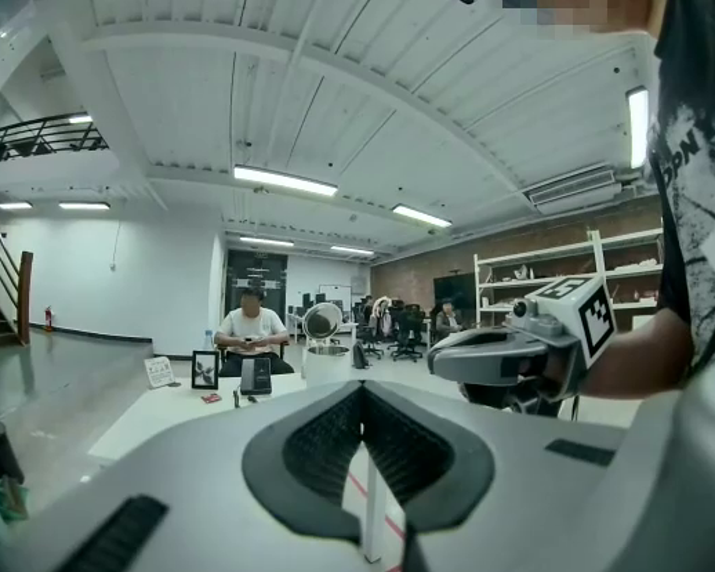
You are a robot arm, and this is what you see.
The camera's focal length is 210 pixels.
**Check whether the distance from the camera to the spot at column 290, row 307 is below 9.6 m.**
Yes

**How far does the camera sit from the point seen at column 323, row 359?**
0.57 m

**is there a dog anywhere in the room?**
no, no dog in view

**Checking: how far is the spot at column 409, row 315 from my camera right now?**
3.84 m

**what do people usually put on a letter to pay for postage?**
a stamp

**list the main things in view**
gripper jaws, tables, seated people, picture frame, office chairs, shelves, ceiling lights, fire extinguisher

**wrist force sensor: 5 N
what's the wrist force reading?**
5 N

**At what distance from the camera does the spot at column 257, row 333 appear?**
1.62 m

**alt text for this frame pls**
Wide-angle gripper view of a workshop-style office with a man in a white t-shirt sitting behind a table.

